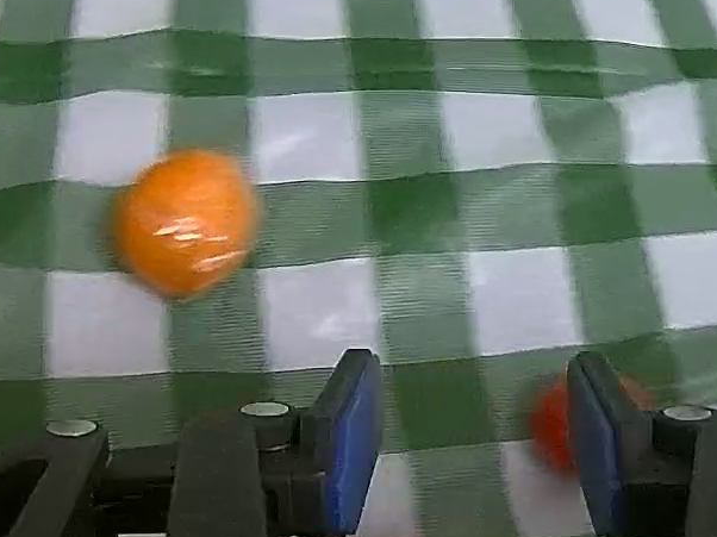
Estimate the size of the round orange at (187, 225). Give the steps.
Actual size: about 3.4 cm
Endpoints: (150, 166), (222, 279)
Size in the image = sqrt((222 - 150)^2 + (279 - 166)^2) = 134 px
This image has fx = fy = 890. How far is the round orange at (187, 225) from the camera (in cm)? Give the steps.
Distance = focal length * actual size / size in the image = 890 * 3.4 / 134 = 22.6 cm
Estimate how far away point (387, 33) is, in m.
0.297
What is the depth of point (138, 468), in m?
0.089
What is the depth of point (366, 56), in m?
0.289
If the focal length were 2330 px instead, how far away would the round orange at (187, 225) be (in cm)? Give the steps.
Distance = focal length * actual size / size in the image = 2330 * 3.4 / 134 = 59.1 cm
